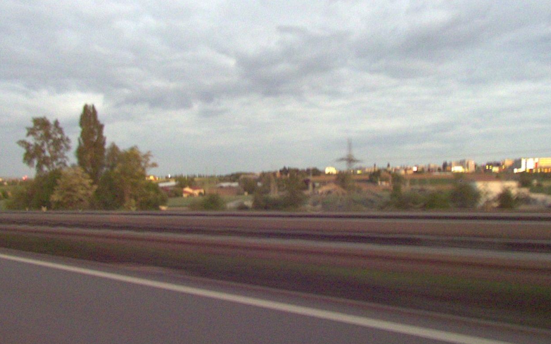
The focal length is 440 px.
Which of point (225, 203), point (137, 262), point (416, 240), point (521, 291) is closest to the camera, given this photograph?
point (521, 291)

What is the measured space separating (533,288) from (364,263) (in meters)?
2.37

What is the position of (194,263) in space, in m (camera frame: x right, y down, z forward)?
(-1.94, 2.12, 10.40)

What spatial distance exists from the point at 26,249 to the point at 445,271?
44.4ft

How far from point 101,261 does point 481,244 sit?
8.84 metres

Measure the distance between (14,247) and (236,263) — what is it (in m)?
9.29

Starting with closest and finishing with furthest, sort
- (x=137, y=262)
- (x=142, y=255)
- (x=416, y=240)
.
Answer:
(x=416, y=240)
(x=137, y=262)
(x=142, y=255)

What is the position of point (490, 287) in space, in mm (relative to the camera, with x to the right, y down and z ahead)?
(3258, 1699, 6795)

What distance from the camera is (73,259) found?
11683mm

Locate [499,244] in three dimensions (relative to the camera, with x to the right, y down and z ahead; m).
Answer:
(4.22, 1.33, 8.51)

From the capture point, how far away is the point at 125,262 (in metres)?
11.0

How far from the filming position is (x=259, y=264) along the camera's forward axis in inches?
365

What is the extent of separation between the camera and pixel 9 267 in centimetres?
1073

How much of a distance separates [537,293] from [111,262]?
8.92 meters

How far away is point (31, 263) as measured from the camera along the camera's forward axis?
37.4 ft

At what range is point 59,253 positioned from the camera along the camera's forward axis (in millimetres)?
13209

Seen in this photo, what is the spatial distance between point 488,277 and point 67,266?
31.9 ft

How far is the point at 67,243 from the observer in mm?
13697

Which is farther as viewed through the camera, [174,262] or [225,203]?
[225,203]

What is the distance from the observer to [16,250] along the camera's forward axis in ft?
47.4

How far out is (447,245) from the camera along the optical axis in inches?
356

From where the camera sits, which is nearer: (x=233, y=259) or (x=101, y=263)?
(x=233, y=259)

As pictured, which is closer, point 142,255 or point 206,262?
point 206,262
